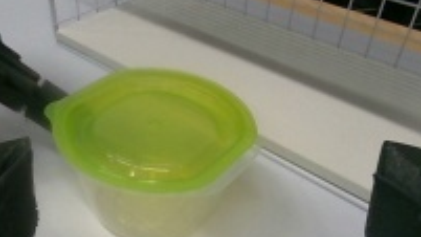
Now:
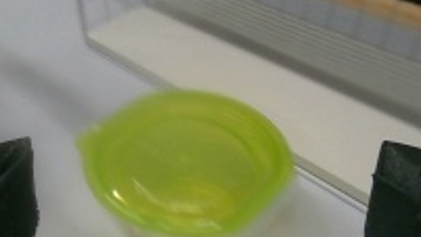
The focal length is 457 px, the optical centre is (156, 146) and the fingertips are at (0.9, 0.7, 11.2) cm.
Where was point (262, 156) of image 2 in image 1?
[228, 125]
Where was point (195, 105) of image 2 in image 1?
[164, 82]
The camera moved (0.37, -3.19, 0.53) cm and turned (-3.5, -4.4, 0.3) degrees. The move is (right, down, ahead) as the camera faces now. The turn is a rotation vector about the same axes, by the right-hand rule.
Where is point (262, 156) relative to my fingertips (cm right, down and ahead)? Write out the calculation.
Match in image 1: (228, 125)
Lens distortion: small
Corrected for the turn = (228, 125) rotated by (3.5, 4.4, -0.3) degrees = (265, 96)
Disparity in y = 96 - 156 = -60 px
Pixels from centre = 96 - 146 = -50 px
Depth = (focal length · move down - pixels from centre · move ahead) / disparity = (457 · (-3.19) - (-50) · 0.53) / (-60) = (-1457.83 - (-26.5)) / (-60) = -1431.33 / (-60) = 23.9 cm
Right of the camera = (x - centre x) · depth / focal length = (262 - 156) · 23.9 / 457 = 5.5 cm
Down from the camera = (y - centre y) · depth / focal length = (156 - 146) · 23.9 / 457 = 0.5 cm
Offset = (right, down, depth) - fingertips = (5.5, 0.5, 23.9) - (0.9, 0.7, 11.2) = (4.6, -0.2, 12.7) cm
Between the fingers? no
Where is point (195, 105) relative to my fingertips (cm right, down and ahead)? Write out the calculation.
Match in image 1: (164, 82)
Lens distortion: small
Corrected for the turn = (164, 82) rotated by (3.5, 4.4, -0.3) degrees = (199, 53)
Disparity in y = 53 - 105 = -52 px
Pixels from centre = 53 - 146 = -93 px
Depth = (focal length · move down - pixels from centre · move ahead) / disparity = (457 · (-3.19) - (-93) · 0.53) / (-52) = (-1457.83 - (-49.29)) / (-52) = -1408.54 / (-52) = 27.1 cm
Right of the camera = (x - centre x) · depth / focal length = (195 - 156) · 27.1 / 457 = 2.3 cm
Down from the camera = (y - centre y) · depth / focal length = (105 - 146) · 27.1 / 457 = -2.4 cm
Offset = (right, down, depth) - fingertips = (2.3, -2.4, 27.1) - (0.9, 0.7, 11.2) = (1.4, -3.1, 15.9) cm
Between the fingers? no
